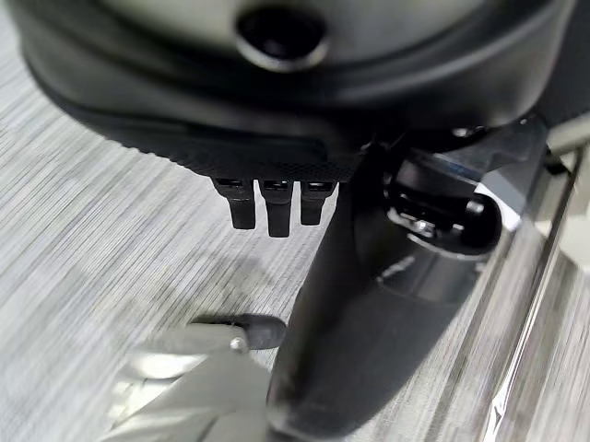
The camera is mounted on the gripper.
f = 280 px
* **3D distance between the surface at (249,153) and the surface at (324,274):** 4.2 centimetres.
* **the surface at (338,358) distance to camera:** 8.8 centimetres.
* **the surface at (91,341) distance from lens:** 50.0 centimetres.
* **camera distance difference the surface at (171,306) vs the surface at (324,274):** 45.9 centimetres.
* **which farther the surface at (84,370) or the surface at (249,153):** The surface at (84,370).
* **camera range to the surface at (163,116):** 5.5 centimetres.
